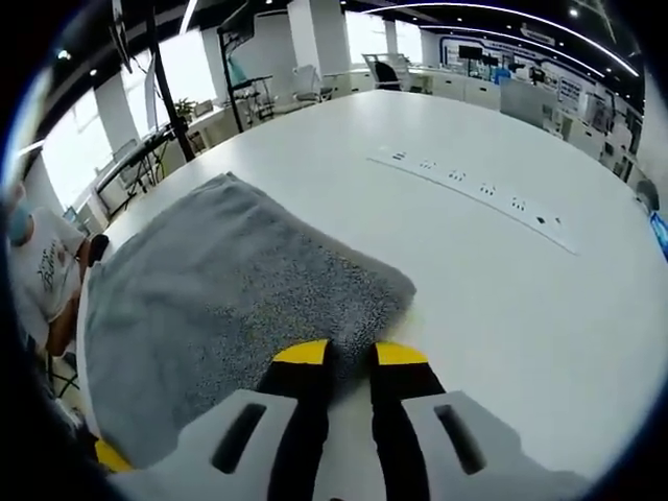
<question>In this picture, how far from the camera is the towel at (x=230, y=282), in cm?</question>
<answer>16.0 cm</answer>
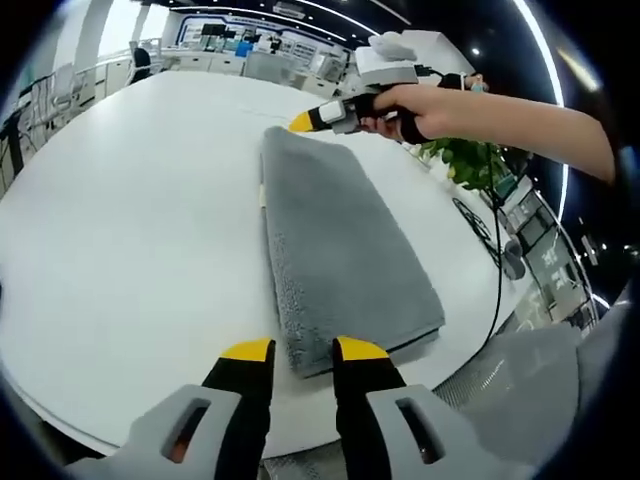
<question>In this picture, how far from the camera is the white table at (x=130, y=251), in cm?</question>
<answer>12.8 cm</answer>
